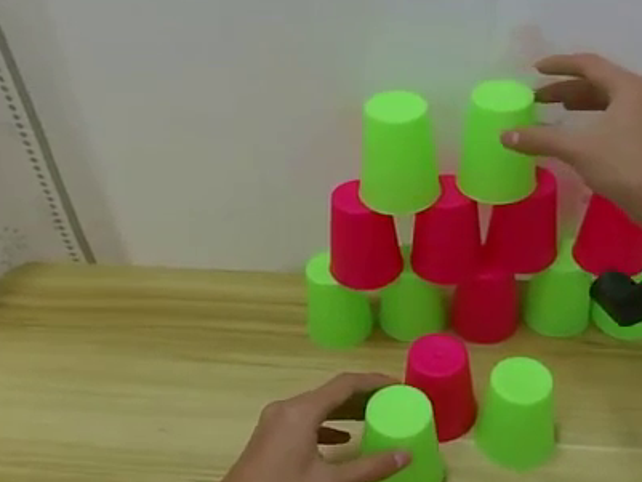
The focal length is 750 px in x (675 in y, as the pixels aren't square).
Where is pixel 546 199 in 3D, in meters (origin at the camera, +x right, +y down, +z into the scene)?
(0.176, -0.036, 0.568)

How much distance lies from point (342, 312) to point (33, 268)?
341 mm

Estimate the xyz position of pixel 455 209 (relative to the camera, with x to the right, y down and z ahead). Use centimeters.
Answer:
(10.3, -2.6, 56.3)

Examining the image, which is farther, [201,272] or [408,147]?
[201,272]

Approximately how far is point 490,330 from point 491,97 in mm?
251

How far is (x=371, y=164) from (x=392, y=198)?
36 millimetres

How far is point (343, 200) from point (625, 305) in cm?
22.7

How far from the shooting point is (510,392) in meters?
0.511

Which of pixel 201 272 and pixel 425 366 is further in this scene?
pixel 201 272

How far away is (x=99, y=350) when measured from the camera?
0.678m

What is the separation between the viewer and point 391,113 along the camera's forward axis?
495 mm

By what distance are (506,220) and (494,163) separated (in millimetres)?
72

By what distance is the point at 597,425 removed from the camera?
583 millimetres

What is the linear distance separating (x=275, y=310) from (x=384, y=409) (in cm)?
23.3

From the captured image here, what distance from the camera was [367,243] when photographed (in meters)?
0.585

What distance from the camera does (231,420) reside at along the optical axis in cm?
61.1

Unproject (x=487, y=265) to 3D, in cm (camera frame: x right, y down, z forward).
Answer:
(13.8, 2.2, 60.8)

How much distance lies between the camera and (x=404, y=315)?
0.646 meters

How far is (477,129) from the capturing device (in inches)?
20.34

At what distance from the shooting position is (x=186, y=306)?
711 mm
